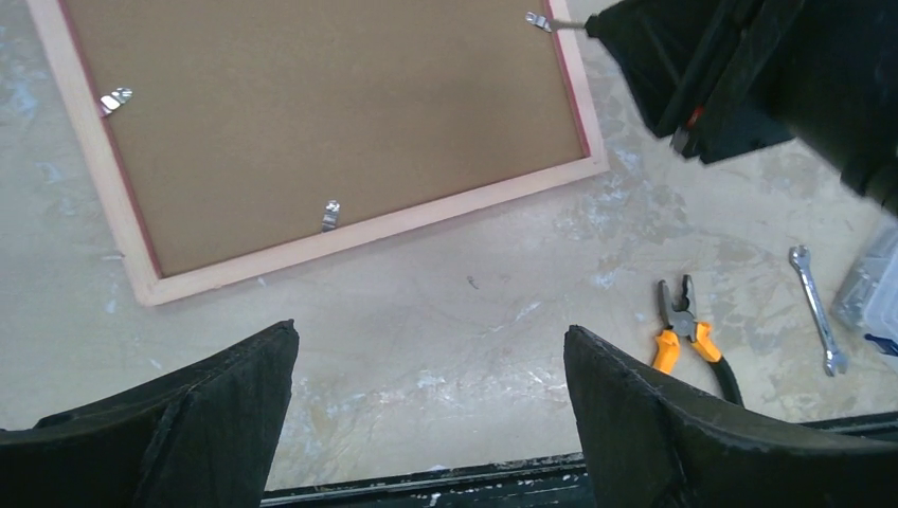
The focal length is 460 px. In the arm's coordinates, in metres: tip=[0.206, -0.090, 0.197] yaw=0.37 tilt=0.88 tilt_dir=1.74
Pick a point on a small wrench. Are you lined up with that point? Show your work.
Small wrench: pixel (800, 253)
Going straight down, the gripper lands at: (379, 295)
Offset right in the picture ≈ 0.387 m
Offset up in the picture ≈ 0.036 m
Picture right, in the arm's axes = (cos(yaw), sin(yaw)) = (cos(0.37), sin(0.37)) = (0.932, 0.362)
Picture up, in the arm's axes = (-sin(yaw), cos(yaw)) = (-0.362, 0.932)
Move = offset right × picture right + offset up × picture up = 0.387 × (0.932, 0.362) + 0.036 × (-0.362, 0.932) = (0.348, 0.174) m
Target = tip + move = (0.206, -0.090) + (0.348, 0.174) = (0.554, 0.084) m
Distance to move = √(0.348² + 0.174²) = 0.389 m
Lined up (within 0.02 m)? 0.389 ≥ 0.02, so no
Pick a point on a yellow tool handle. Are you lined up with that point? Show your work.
Yellow tool handle: pixel (702, 344)
Going straight down, the gripper lands at: (379, 295)
Offset right in the picture ≈ 0.266 m
Offset up in the picture ≈ -0.042 m
Picture right, in the arm's axes = (cos(yaw), sin(yaw)) = (cos(0.37), sin(0.37)) = (0.932, 0.362)
Picture up, in the arm's axes = (-sin(yaw), cos(yaw)) = (-0.362, 0.932)
Move = offset right × picture right + offset up × picture up = 0.266 × (0.932, 0.362) + (-0.042) × (-0.362, 0.932) = (0.263, 0.057) m
Target = tip + move = (0.206, -0.090) + (0.263, 0.057) = (0.469, -0.033) m
Distance to move = √(0.263² + 0.057²) = 0.269 m
Lined up (within 0.02 m)? 0.269 ≥ 0.02, so no
